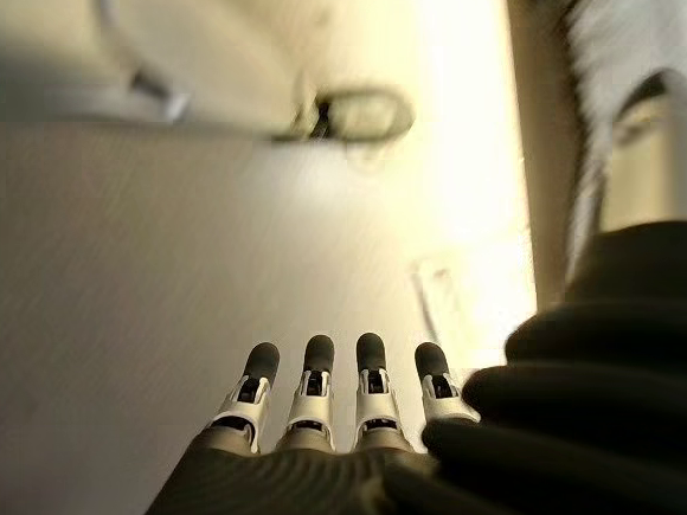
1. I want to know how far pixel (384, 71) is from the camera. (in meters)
0.393m.
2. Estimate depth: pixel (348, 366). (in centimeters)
52.0cm.
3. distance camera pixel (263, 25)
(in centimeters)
38.4cm.
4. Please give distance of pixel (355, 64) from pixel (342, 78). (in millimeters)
19mm.
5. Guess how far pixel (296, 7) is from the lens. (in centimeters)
38.0cm.
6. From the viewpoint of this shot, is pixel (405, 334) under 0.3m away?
Nope.
